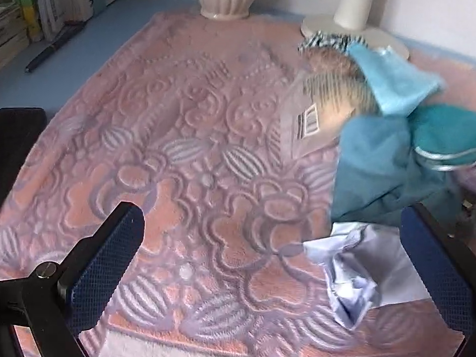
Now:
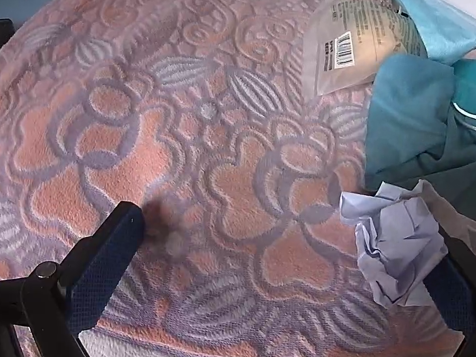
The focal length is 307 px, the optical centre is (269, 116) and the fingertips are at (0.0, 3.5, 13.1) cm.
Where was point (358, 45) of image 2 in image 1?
[321, 115]
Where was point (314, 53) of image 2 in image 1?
[289, 124]
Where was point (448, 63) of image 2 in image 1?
[403, 116]
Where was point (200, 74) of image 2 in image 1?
[200, 152]
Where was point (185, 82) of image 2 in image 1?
[189, 158]
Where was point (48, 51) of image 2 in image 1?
[80, 138]
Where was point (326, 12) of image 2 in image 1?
[298, 87]
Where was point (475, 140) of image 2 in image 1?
[434, 177]
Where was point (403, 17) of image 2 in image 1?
[362, 82]
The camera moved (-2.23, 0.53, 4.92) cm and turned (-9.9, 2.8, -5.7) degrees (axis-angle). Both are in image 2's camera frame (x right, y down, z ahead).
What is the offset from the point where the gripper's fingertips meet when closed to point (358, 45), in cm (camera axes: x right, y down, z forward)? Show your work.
Same point in image 1: (321, 115)
Lens distortion: too large to triangulate
Depth ≈ 17.1 cm
Right of the camera ≈ 5.2 cm
Down from the camera ≈ -4.2 cm
Offset = (right, down, depth) − fingertips = (5.2, -4.2, 17.1) − (0.0, 3.5, 13.1) = (5.2, -7.7, 4.0) cm
Between the fingers? no
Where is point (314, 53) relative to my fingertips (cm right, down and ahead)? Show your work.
Same point in image 1: (289, 124)
Lens distortion: small
With the camera's turn undone = (289, 124) rotated by (9.9, -2.8, 5.7) degrees = (276, 72)
Disparity in x = 276 − 314 = -38 px
Pixels from centre = 276 − 269 = 7 px
Depth = (focal length × move right − pixels from centre × move ahead) / disparity = (307 × (-2.23) − 7 × 4.92) / (-38) = (-684.61 − 34.44) / (-38) = -719.05 / (-38) = 18.9 cm
Right of the camera ≈ 2.9 cm
Down from the camera ≈ -4.0 cm
Offset = (right, down, depth) − fingertips = (2.9, -4.0, 18.9) − (0.0, 3.5, 13.1) = (2.9, -7.5, 5.8) cm
Between the fingers? no
